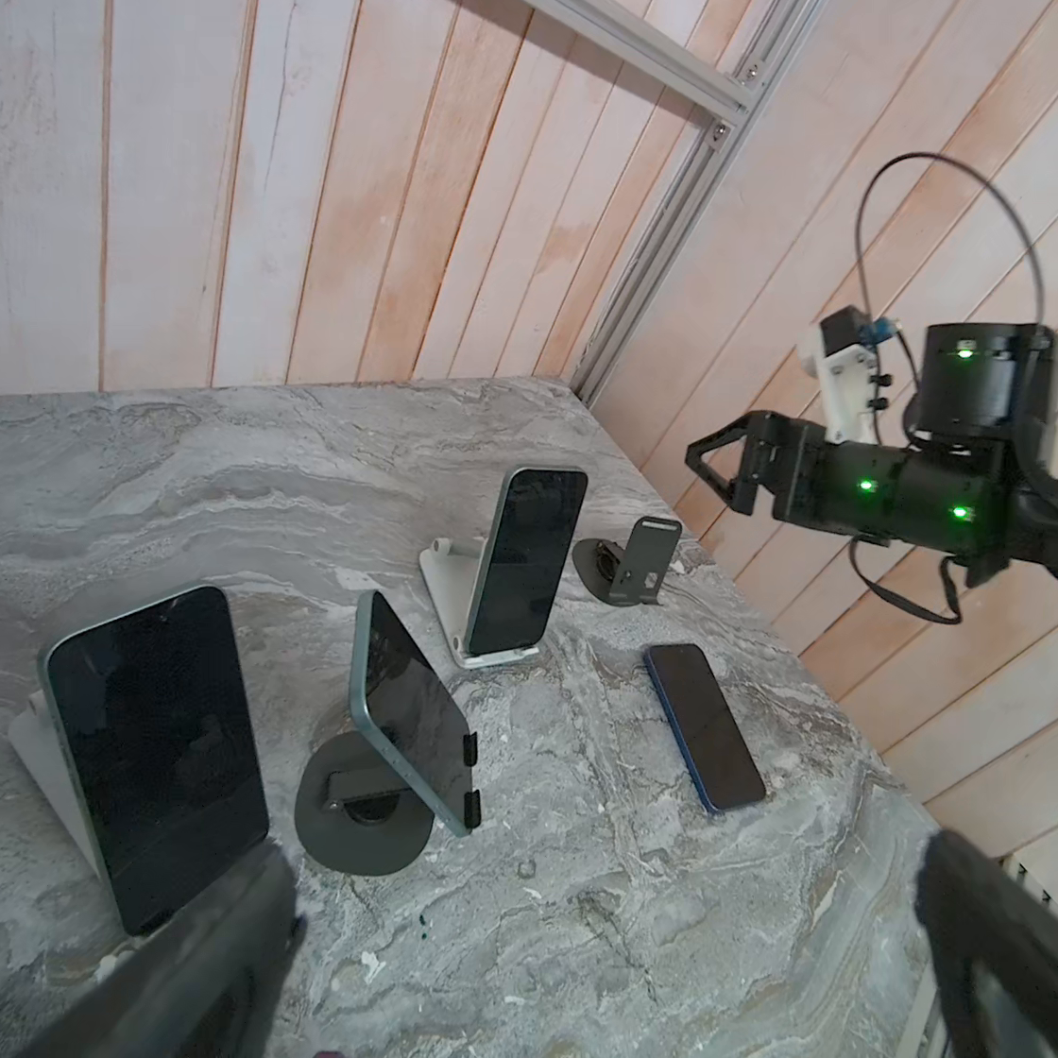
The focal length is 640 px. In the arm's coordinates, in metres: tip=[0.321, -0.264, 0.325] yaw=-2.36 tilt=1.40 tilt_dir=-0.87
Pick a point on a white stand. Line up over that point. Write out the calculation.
White stand: at (45, 773)
Going straight down, the gripper lands: below the image
Gap right in the image ≈ -0.160 m
Gap up in the image ≈ 0.137 m
Image right, in the arm's axes = (cos(yaw), sin(yaw)) = (cos(-2.36), sin(-2.36)) = (-0.710, -0.704)
Image up, in the arm's axes = (-sin(yaw), cos(yaw)) = (0.704, -0.710)
Move = gap right × image right + gap up × image up = -0.160 × (-0.710, -0.704) + 0.137 × (0.704, -0.710) = (0.210, 0.015) m
New position = tip + move = (0.321, -0.264) + (0.210, 0.015) = (0.531, -0.249) m
Distance to move = √(0.210² + 0.015²) = 0.211 m
Already lined up (within 0.02 m)? 0.211 ≥ 0.02, so no
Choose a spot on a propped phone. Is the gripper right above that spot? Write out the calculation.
Propped phone: at (154, 759)
Going straight down, the gripper lands: below the image
Gap right in the image ≈ -0.106 m
Gap up in the image ≈ 0.121 m
Image right, in the arm's axes = (cos(yaw), sin(yaw)) = (cos(-2.36), sin(-2.36)) = (-0.710, -0.704)
Image up, in the arm's axes = (-sin(yaw), cos(yaw)) = (0.704, -0.710)
Move = gap right × image right + gap up × image up = -0.106 × (-0.710, -0.704) + 0.121 × (0.704, -0.710) = (0.160, -0.011) m
New position = tip + move = (0.321, -0.264) + (0.160, -0.011) = (0.481, -0.275) m
Distance to move = √(0.160² + (-0.011)²) = 0.160 m
Lined up (within 0.02 m)? 0.160 ≥ 0.02, so no
